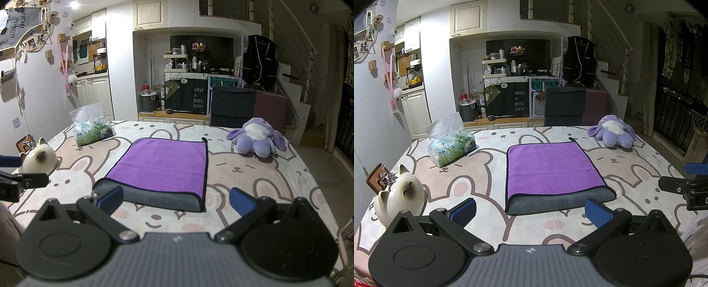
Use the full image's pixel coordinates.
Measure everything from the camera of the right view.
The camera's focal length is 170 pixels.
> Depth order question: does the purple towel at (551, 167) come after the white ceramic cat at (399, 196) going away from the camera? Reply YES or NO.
YES
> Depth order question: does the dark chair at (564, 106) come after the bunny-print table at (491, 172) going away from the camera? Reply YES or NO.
YES
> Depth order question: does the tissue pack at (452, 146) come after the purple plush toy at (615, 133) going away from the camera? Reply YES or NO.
NO
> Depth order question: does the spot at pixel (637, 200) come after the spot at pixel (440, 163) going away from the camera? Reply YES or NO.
NO
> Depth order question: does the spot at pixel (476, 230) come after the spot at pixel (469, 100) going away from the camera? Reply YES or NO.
NO
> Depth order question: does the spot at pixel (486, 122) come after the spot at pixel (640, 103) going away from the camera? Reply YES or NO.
NO
